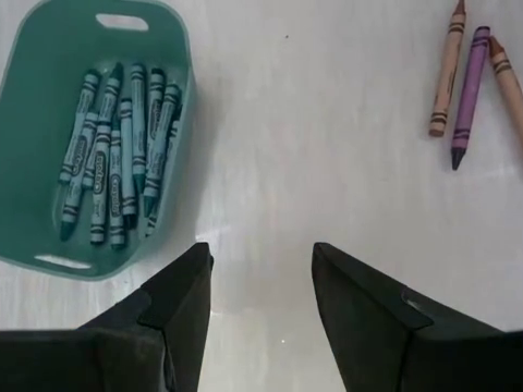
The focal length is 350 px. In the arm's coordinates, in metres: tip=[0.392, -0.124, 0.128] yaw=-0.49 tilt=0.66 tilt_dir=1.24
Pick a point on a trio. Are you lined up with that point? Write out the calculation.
Trio: pixel (476, 87)
Where the gripper would land if it went straight down: (268, 284)
Offset right in the image ≈ 0.133 m
Offset up in the image ≈ 0.115 m
Image right, in the arm's axes = (cos(yaw), sin(yaw)) = (cos(-0.49), sin(-0.49)) = (0.882, -0.471)
Image up, in the arm's axes = (-sin(yaw), cos(yaw)) = (0.471, 0.882)
Move = offset right × image right + offset up × image up = 0.133 × (0.882, -0.471) + 0.115 × (0.471, 0.882) = (0.171, 0.039) m
New position = tip + move = (0.392, -0.124) + (0.171, 0.039) = (0.563, -0.085) m
Distance to move = √(0.171² + 0.039²) = 0.175 m
Lined up (within 0.02 m)? 0.175 ≥ 0.02, so no
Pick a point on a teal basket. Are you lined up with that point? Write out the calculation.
Teal basket: pixel (20, 185)
Where the gripper would land if it went straight down: (268, 284)
Offset right in the image ≈ -0.152 m
Offset up in the image ≈ 0.060 m
Image right, in the arm's axes = (cos(yaw), sin(yaw)) = (cos(-0.49), sin(-0.49)) = (0.882, -0.471)
Image up, in the arm's axes = (-sin(yaw), cos(yaw)) = (0.471, 0.882)
Move = offset right × image right + offset up × image up = -0.152 × (0.882, -0.471) + 0.060 × (0.471, 0.882) = (-0.106, 0.125) m
New position = tip + move = (0.392, -0.124) + (-0.106, 0.125) = (0.286, 0.001) m
Distance to move = √((-0.106)² + 0.125²) = 0.164 m
Lined up (within 0.02 m)? 0.164 ≥ 0.02, so no
